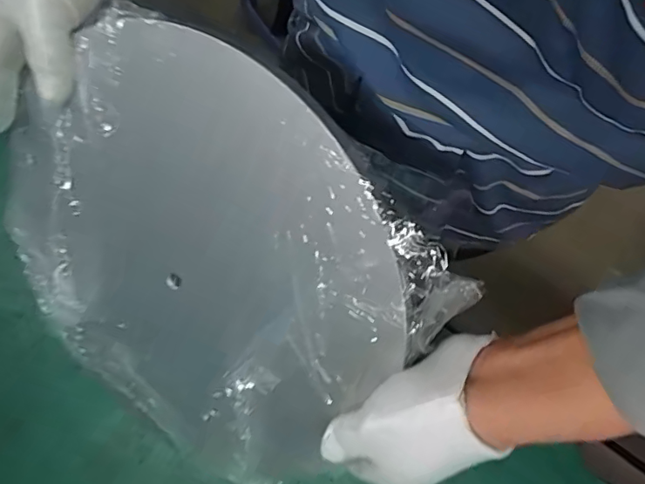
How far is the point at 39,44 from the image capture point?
0.311 meters

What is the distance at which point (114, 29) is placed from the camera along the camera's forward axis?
30.5 centimetres

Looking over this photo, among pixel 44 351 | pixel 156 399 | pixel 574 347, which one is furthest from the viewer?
pixel 44 351

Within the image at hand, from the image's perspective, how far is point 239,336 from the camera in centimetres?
35.5

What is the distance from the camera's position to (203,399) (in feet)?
1.281

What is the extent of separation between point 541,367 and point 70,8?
338mm

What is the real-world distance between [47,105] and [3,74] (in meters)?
0.034

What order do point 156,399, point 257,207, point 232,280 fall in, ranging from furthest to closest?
point 156,399 → point 232,280 → point 257,207

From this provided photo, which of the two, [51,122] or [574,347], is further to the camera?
[51,122]

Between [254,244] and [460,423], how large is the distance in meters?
0.156

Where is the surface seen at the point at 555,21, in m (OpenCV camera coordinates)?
(0.103, -0.097, 0.214)

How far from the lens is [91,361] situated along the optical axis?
45.1 centimetres

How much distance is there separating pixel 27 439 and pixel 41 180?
0.296m

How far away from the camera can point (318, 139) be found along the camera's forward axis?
270 mm

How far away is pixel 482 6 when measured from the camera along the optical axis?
0.815ft

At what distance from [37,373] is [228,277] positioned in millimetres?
330

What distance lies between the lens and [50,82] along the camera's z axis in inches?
13.04

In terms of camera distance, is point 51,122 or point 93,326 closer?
point 51,122

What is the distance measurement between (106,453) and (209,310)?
26.4 cm

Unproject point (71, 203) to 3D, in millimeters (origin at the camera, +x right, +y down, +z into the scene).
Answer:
(-180, -28, 376)

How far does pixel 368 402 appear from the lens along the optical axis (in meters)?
0.299

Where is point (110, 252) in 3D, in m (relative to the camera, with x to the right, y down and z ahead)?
(-0.153, 0.007, 0.379)
